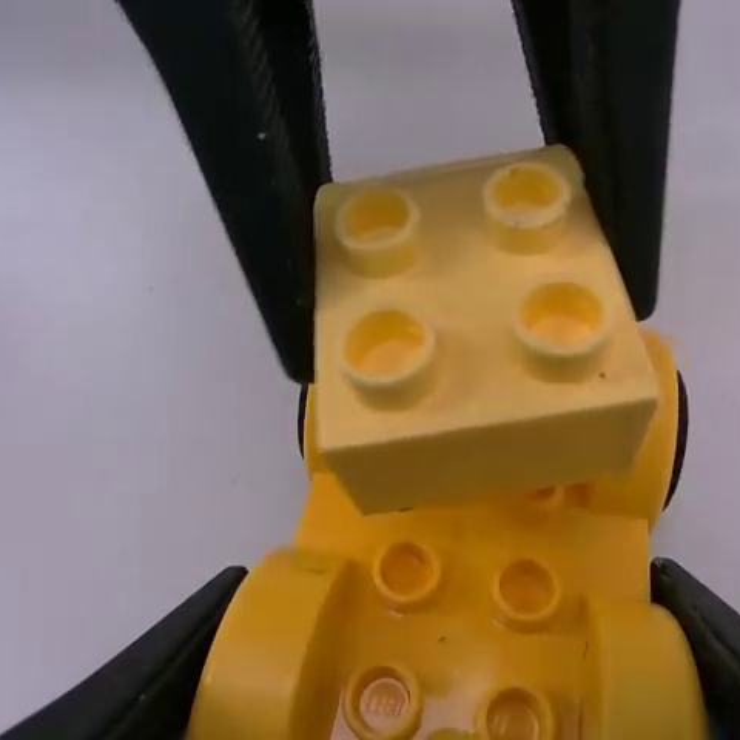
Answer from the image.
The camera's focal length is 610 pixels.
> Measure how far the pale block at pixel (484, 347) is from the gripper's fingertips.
Something like 5.2 centimeters.
